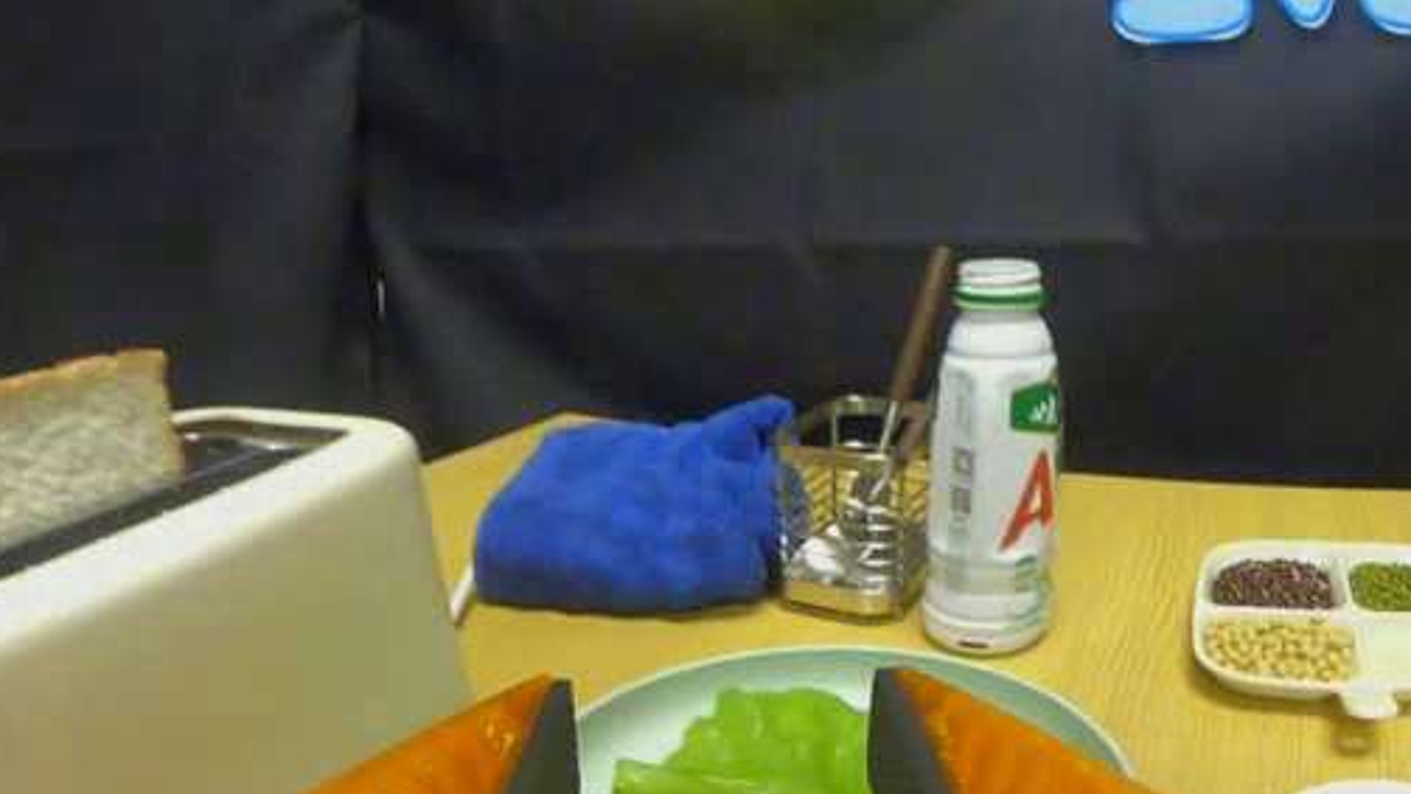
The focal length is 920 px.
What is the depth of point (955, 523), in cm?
39.3
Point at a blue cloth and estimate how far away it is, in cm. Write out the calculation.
Pixel: (635, 509)
Edges: (482, 519), (787, 501)
Size in pixels = √((787 - 482)² + (519 - 501)²) = 306 px
Physical size ≈ 16.6 cm
Distance = focal length × physical size / size in pixels = 920 × 16.6 / 306 = 49.9 cm
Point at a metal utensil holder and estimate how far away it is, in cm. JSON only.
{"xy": [856, 503], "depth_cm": 45.0}
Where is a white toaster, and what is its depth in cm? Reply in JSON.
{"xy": [99, 655], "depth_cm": 15.4}
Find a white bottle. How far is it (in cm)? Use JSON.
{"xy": [991, 461], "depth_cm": 37.9}
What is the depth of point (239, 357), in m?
0.95
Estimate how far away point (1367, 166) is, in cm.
56.4
